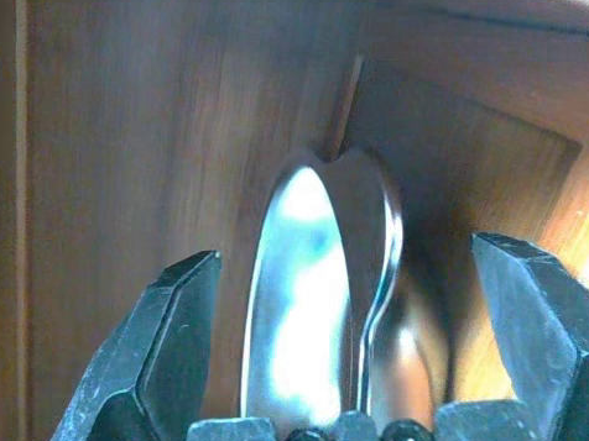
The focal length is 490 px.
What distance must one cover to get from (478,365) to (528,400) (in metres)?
0.054

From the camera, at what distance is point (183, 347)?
0.084 metres

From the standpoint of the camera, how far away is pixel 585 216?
0.334 feet

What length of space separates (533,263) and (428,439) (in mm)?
42

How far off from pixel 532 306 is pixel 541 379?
1.2 centimetres

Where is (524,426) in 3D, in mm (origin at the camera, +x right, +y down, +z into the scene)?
(30, 27, 63)

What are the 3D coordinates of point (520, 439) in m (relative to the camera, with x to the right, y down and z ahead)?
(0.029, 0.028, 0.061)

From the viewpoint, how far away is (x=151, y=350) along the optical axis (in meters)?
0.075

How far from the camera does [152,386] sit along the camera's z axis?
2.82 inches

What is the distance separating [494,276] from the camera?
0.335 feet

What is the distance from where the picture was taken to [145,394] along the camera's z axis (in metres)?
0.070

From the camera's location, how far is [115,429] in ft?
0.226

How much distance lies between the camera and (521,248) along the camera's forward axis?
9.6 cm

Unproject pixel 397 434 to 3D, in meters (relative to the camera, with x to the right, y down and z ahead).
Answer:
(0.014, 0.029, 0.066)

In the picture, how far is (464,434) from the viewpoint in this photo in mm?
63
